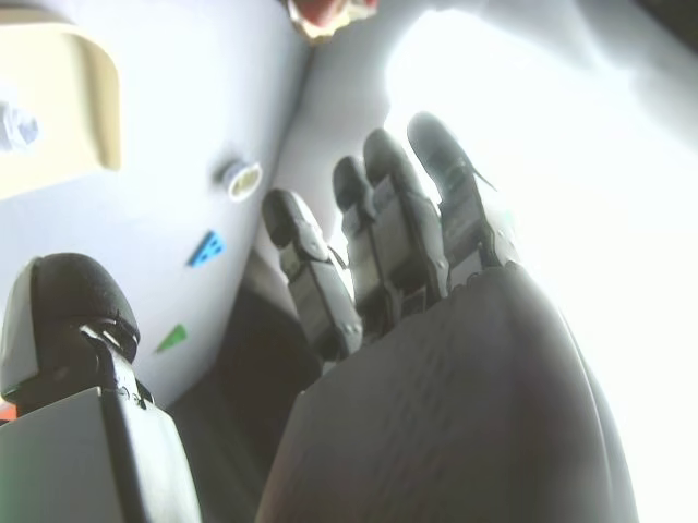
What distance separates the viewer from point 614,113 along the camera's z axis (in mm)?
284

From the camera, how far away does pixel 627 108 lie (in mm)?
279

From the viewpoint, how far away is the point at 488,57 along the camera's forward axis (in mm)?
297

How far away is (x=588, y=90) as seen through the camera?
0.926 ft

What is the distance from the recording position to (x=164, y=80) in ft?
0.801

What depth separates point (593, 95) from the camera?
0.282 m
